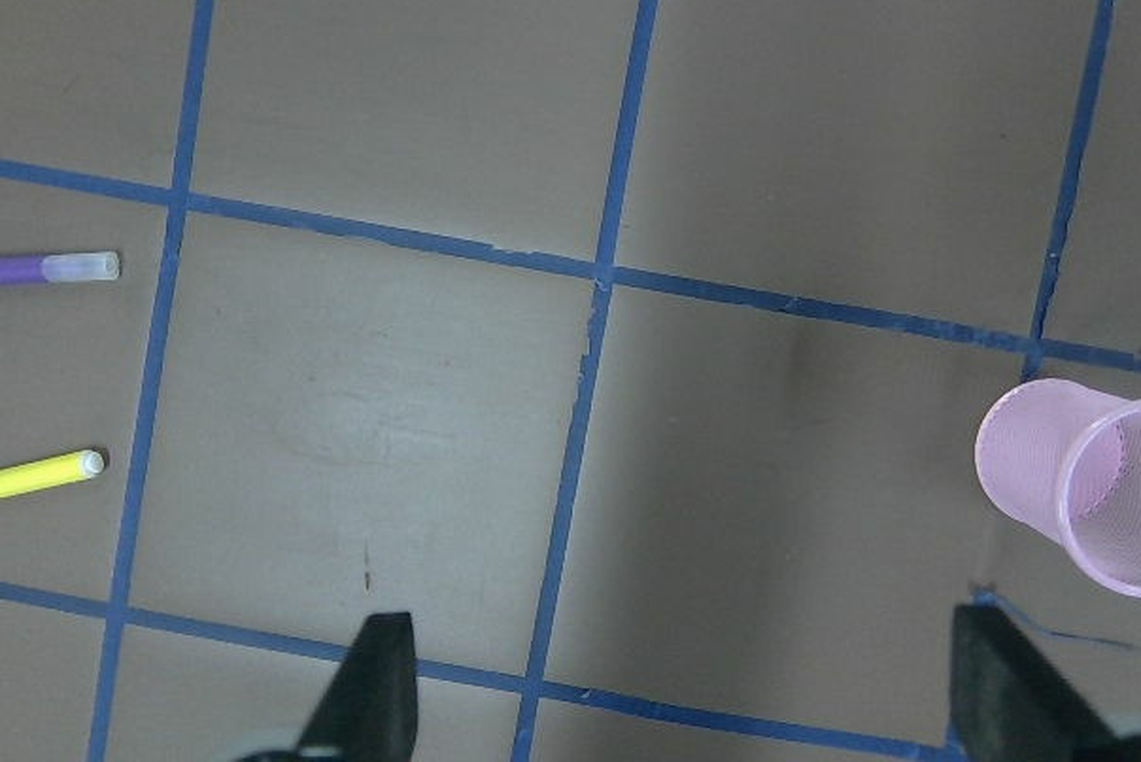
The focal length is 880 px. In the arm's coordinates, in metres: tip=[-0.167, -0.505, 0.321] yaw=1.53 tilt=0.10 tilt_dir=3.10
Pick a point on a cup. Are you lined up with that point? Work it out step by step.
Cup: pixel (1106, 488)
Spot straight below the gripper: (637, 407)
Error right in the picture ≈ 0.254 m
Error up in the picture ≈ -0.048 m
Picture right, in the arm's axes = (cos(yaw), sin(yaw)) = (cos(1.53), sin(1.53)) = (0.041, 0.999)
Picture up, in the arm's axes = (-sin(yaw), cos(yaw)) = (-0.999, 0.041)
Move = error right · picture right + error up · picture up = 0.254 · (0.041, 0.999) + (-0.048) · (-0.999, 0.041) = (0.058, 0.252) m
Goal = tip + move = (-0.167, -0.505) + (0.058, 0.252) = (-0.109, -0.253) m
Distance to move = √(0.058² + 0.252²) = 0.259 m
Lined up (within 0.02 m)? 0.259 ≥ 0.02, so no
